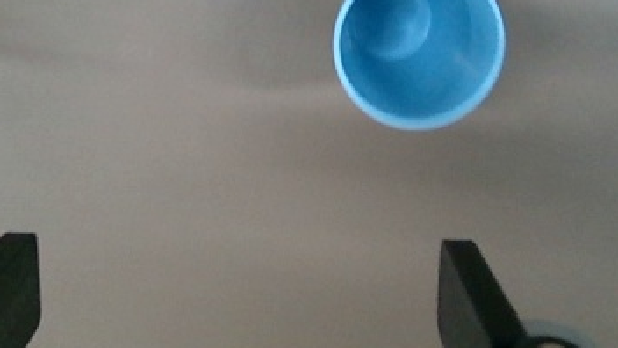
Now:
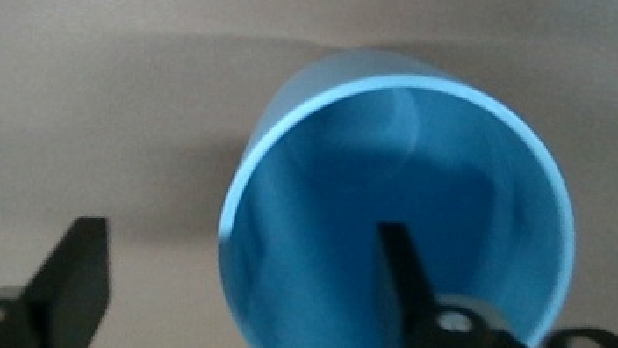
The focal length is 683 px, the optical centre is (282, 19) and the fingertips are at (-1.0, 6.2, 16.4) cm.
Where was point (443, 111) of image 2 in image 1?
[444, 0]
